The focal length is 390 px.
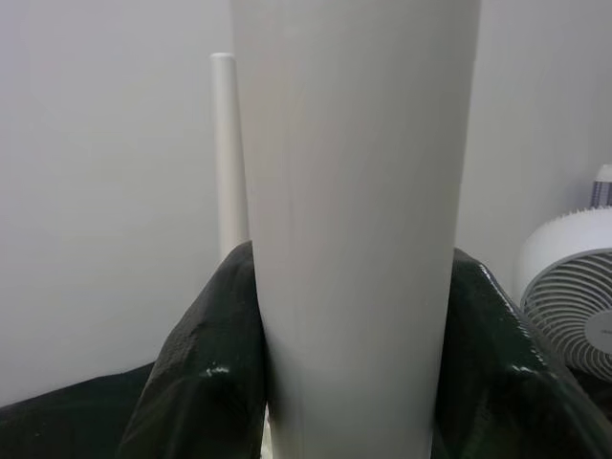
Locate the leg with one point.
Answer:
(355,238)

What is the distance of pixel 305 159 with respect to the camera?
0.055 metres

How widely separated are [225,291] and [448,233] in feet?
0.128

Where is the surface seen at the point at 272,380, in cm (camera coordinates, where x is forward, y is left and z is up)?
(6.8, 0.6, -2.7)

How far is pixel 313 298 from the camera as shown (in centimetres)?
5.8

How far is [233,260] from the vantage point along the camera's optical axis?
76 mm

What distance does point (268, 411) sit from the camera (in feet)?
0.245

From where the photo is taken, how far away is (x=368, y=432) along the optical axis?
0.214 ft

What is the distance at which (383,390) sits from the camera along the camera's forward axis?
61 millimetres

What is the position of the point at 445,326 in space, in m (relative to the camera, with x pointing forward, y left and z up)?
(0.066, -0.024, -0.017)

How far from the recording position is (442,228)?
6.0cm

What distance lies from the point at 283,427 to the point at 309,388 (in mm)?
14

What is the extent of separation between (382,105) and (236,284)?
0.039 m

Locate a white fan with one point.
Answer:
(570, 277)

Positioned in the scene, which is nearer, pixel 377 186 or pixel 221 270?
pixel 377 186

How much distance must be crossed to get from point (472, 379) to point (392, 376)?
0.039ft

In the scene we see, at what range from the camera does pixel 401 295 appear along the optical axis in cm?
5.8
